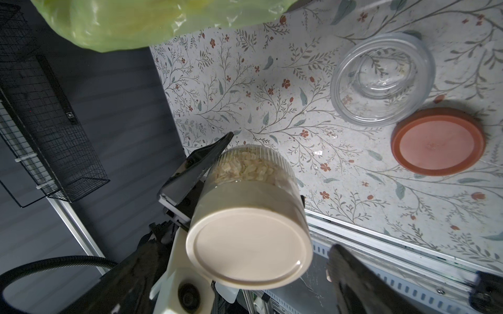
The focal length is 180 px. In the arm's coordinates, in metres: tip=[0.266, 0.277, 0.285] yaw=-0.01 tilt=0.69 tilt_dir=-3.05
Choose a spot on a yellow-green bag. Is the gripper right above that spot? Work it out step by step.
Yellow-green bag: pixel (124, 28)
Spot straight below the gripper: (257, 239)
Error right in the image ≈ -0.087 m
Error up in the image ≈ 0.098 m
Image right, in the arm's axes = (cos(yaw), sin(yaw)) = (cos(-0.01), sin(-0.01)) = (1.000, -0.010)
Image up, in the arm's axes = (-sin(yaw), cos(yaw)) = (0.010, 1.000)
Move = error right * image right + error up * image up = -0.087 * (1.000, -0.010) + 0.098 * (0.010, 1.000) = (-0.086, 0.099) m
New position = tip + move = (0.266, 0.277) + (-0.086, 0.099) = (0.180, 0.376) m
Length of the move = sqrt((-0.086)^2 + 0.099^2) = 0.131 m
Lined up (within 0.02 m)? 0.131 >= 0.02, so no
